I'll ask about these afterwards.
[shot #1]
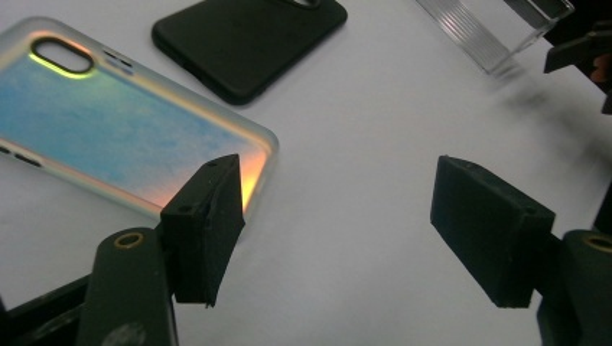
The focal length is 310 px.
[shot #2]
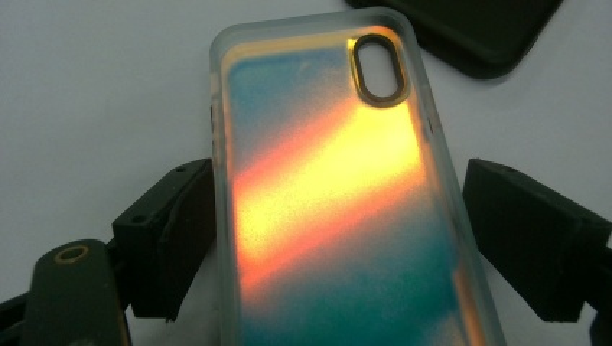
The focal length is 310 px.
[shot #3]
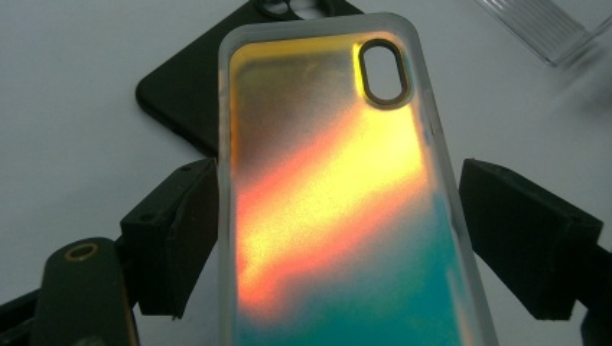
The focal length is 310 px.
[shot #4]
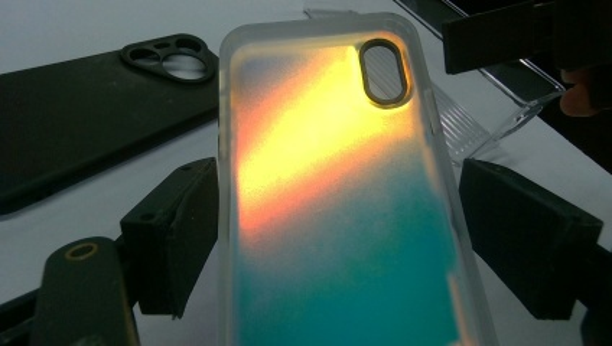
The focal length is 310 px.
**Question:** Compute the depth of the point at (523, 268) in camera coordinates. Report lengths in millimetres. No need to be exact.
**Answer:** 76 mm

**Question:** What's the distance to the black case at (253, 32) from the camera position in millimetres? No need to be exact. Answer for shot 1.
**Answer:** 224 mm

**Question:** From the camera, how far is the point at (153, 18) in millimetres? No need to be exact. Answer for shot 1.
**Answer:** 208 mm

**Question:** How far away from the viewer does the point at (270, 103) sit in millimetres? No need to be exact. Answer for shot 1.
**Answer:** 211 mm

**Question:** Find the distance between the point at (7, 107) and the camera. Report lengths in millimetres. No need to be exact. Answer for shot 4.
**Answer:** 154 mm

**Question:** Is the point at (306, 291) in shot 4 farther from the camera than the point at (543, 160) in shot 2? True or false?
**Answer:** false

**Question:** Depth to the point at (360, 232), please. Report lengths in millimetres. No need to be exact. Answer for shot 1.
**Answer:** 190 mm

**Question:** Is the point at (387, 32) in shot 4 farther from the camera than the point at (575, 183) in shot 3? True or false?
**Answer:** false

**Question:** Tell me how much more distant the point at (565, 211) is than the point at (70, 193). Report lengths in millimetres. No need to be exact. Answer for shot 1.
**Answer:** 143 mm

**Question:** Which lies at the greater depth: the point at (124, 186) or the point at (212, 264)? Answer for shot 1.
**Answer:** the point at (124, 186)

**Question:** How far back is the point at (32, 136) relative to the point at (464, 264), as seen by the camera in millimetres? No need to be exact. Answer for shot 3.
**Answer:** 76 mm

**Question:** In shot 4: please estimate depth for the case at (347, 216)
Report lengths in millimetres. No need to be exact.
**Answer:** 82 mm

